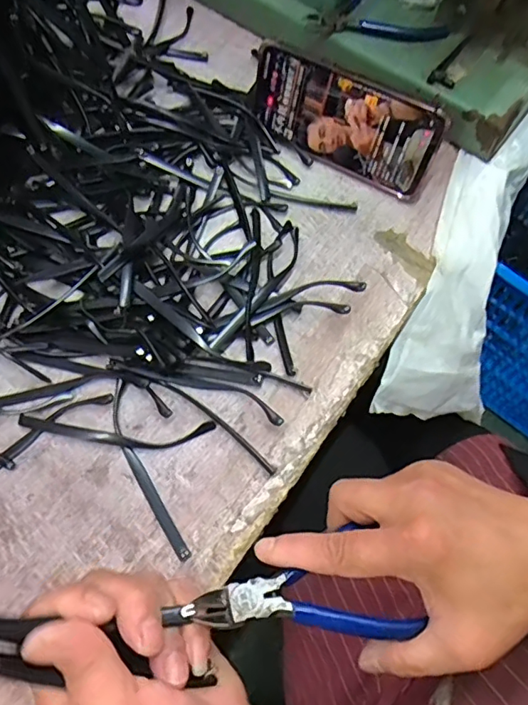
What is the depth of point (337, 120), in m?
0.437
